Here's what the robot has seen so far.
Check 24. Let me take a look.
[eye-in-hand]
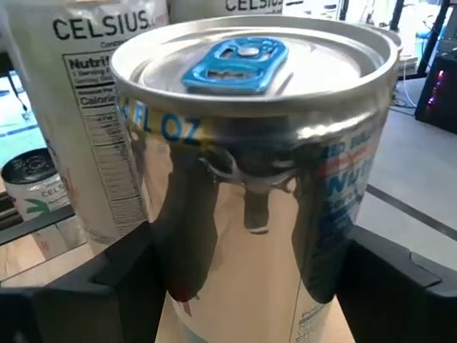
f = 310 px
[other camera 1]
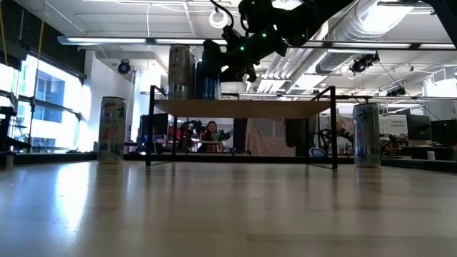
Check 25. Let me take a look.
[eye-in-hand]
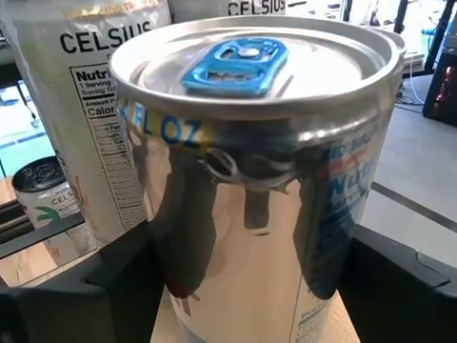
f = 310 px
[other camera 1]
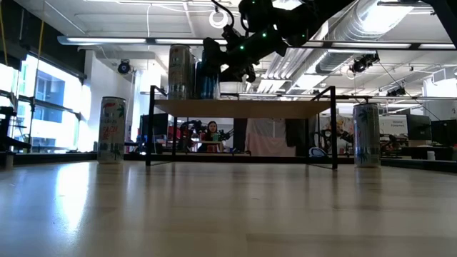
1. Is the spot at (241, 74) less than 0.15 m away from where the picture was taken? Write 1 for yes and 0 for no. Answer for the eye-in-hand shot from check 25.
1
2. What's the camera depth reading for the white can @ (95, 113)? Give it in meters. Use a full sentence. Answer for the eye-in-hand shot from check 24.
The white can @ (95, 113) has a depth from the camera of 0.103 m.
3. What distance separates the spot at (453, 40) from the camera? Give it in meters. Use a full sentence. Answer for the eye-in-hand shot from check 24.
The spot at (453, 40) lies at roughly 2.300 m from the camera.
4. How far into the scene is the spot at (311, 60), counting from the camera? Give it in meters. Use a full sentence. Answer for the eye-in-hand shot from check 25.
Looking through the camera, the spot at (311, 60) is about 0.072 m away.
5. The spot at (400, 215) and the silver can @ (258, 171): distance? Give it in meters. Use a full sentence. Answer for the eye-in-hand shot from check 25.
The spot at (400, 215) and the silver can @ (258, 171) sit about 1.772 m from each other.
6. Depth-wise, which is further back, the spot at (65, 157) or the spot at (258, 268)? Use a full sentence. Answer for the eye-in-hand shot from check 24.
Of the spot at (65, 157) and the spot at (258, 268), the one farther from the camera is the spot at (65, 157).
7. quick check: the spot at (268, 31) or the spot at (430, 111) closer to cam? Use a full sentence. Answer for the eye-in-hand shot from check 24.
Between the spot at (268, 31) and the spot at (430, 111), the one closer to the camera is the spot at (268, 31).
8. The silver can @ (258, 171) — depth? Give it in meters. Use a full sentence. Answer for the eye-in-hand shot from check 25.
The silver can @ (258, 171) is at a depth of 0.057 m.
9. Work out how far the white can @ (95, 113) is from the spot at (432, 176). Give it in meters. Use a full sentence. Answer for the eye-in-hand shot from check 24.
Going straight from the white can @ (95, 113) to the spot at (432, 176) covers 2.168 m.
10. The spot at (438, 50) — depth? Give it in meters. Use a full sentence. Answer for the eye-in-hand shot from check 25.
The distance between the lens and the spot at (438, 50) is 2.703 m.
